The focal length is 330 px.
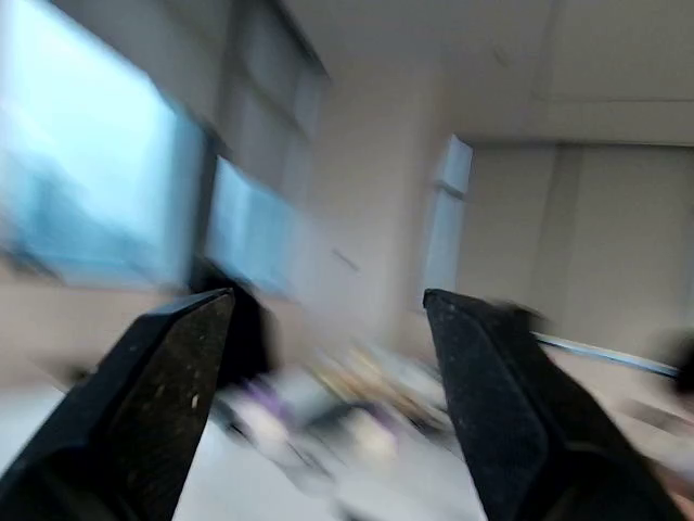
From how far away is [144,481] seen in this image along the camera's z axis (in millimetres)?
61

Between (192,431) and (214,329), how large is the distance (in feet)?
0.08

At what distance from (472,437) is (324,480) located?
715 millimetres

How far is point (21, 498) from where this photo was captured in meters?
0.04

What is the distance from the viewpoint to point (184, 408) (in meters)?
0.07

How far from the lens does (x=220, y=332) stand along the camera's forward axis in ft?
0.31

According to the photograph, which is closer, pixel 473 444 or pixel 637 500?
pixel 637 500

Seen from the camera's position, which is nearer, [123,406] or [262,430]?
[123,406]

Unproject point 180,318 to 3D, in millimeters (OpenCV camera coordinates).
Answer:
(-35, 9, 73)

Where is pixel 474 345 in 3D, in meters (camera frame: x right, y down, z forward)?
(0.030, 0.015, 0.072)

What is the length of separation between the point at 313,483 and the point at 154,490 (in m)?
0.70

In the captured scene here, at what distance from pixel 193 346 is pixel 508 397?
6.8 cm

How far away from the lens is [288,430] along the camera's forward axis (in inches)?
33.57

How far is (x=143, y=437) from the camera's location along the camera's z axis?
0.199 feet

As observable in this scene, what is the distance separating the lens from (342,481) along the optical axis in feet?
2.27

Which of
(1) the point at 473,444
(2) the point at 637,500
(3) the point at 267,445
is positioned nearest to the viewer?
(2) the point at 637,500

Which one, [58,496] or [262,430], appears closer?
[58,496]

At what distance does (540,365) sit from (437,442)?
104.1cm

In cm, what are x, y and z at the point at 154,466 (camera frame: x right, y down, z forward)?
(-3.5, 3.6, 6.4)

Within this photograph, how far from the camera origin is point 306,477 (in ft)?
2.22

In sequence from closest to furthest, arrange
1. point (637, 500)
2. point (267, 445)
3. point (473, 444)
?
point (637, 500), point (473, 444), point (267, 445)

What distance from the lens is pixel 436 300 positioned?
0.303ft
